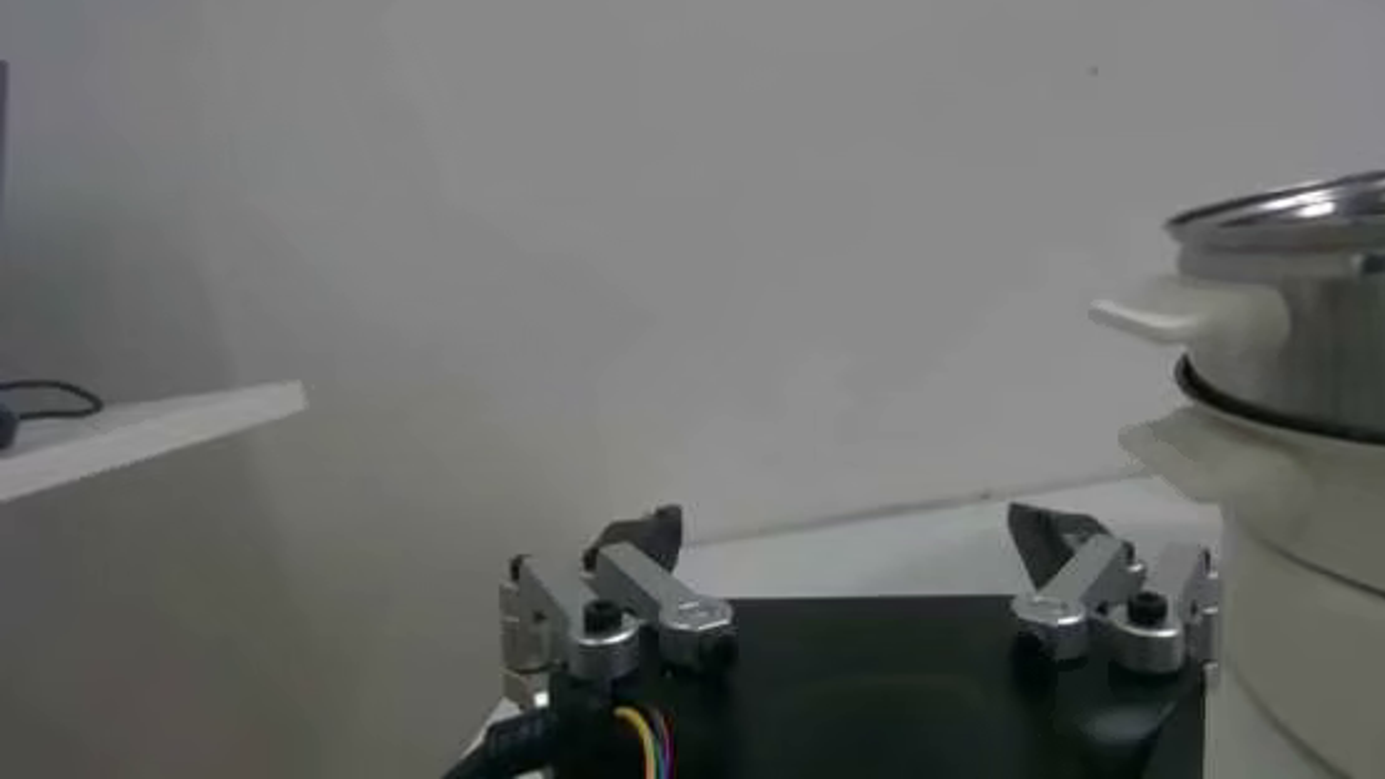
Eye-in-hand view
- If you measured the white side handle seen at (x=1179, y=310) with a tape, what would you get along its longest side?
- 78 millimetres
- depth of the white side handle seen at (x=1179, y=310)
- 301 millimetres
